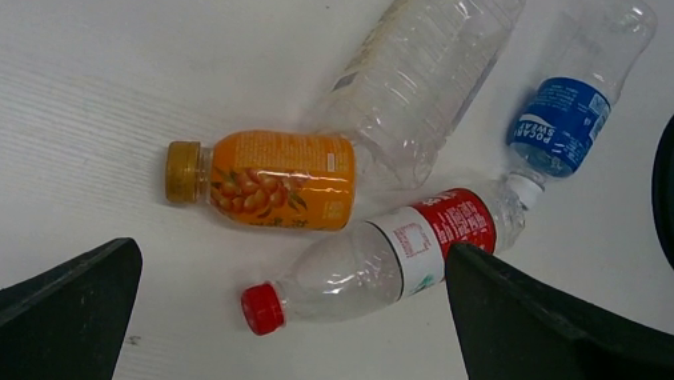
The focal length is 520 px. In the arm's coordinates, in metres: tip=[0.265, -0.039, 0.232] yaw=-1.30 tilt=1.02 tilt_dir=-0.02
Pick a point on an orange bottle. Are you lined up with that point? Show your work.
Orange bottle: pixel (279, 179)
Going straight down, the gripper lands at: (164, 237)
Offset right in the image ≈ 0.056 m
Offset up in the image ≈ 0.035 m
Image right, in the arm's axes = (cos(yaw), sin(yaw)) = (cos(-1.30), sin(-1.30)) = (0.267, -0.964)
Image up, in the arm's axes = (-sin(yaw), cos(yaw)) = (0.964, 0.267)
Move = offset right × image right + offset up × image up = 0.056 × (0.267, -0.964) + 0.035 × (0.964, 0.267) = (0.049, -0.045) m
Goal = tip + move = (0.265, -0.039) + (0.049, -0.045) = (0.314, -0.084) m
Length of the move = √(0.049² + (-0.045)²) = 0.067 m
Lined up (within 0.02 m)? 0.067 ≥ 0.02, so no
